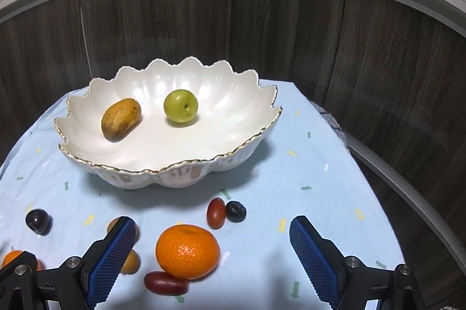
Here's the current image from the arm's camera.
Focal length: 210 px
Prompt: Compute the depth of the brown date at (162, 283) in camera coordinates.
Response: 5.2 in

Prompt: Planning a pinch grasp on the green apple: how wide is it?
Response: 1.9 in

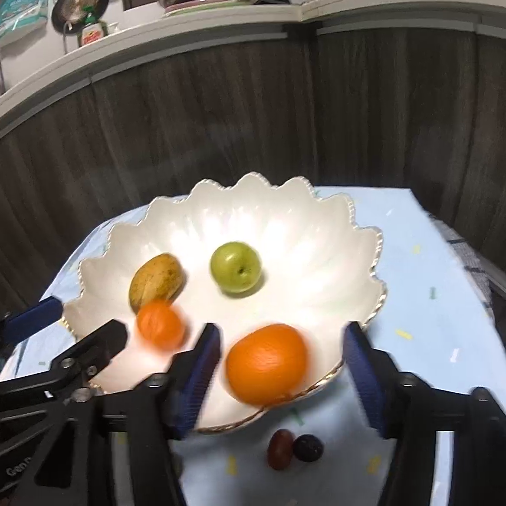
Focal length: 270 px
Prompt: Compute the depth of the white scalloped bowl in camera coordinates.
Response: 9.7 in

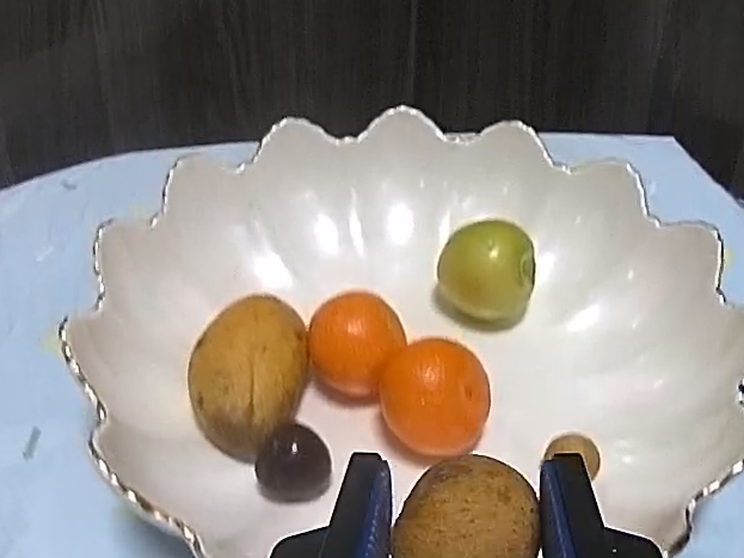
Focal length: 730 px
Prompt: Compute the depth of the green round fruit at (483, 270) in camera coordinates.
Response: 13.4 in

